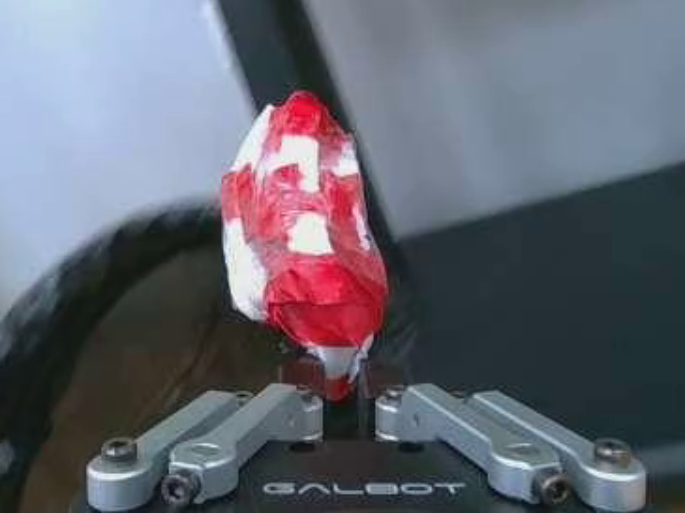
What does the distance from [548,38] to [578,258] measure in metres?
0.259

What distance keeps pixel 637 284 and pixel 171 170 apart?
60.2cm

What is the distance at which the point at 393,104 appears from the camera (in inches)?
35.65

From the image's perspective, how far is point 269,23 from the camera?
0.589m

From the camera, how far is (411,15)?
0.845 m

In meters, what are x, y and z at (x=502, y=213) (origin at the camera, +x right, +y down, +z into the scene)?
(0.194, -0.054, 0.910)

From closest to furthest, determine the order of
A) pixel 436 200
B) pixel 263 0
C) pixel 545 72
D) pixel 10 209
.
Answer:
pixel 263 0, pixel 545 72, pixel 436 200, pixel 10 209

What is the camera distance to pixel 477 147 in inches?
36.28

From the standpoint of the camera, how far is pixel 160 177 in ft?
3.289

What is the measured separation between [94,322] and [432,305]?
47.3cm

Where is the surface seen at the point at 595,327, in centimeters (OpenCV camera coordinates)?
(22.9, 6.4, 68.4)

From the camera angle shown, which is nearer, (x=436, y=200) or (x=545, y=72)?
(x=545, y=72)

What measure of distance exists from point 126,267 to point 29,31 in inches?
26.95

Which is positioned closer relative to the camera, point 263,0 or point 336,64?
point 263,0

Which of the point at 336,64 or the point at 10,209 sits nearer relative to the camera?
the point at 336,64

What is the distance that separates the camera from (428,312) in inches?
30.91

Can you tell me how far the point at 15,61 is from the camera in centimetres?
93.6

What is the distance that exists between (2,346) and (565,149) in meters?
0.729

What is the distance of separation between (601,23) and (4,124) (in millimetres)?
785

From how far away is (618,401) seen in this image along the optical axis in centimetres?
60.5

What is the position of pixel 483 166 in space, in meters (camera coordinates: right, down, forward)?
(0.177, -0.115, 0.934)

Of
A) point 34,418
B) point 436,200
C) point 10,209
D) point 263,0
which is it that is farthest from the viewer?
point 10,209

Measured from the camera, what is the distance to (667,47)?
0.829m
